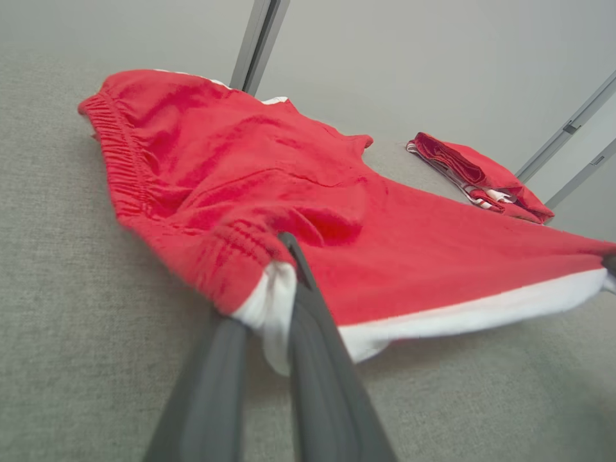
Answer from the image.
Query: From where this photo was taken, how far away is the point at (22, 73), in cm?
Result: 22.3 cm.
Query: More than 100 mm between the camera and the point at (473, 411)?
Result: Yes.
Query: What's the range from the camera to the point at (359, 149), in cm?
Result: 34.5 cm.
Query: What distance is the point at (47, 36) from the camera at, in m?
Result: 0.466 m.
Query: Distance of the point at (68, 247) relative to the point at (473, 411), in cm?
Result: 24.6 cm.
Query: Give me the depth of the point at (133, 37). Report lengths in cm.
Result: 53.7 cm.
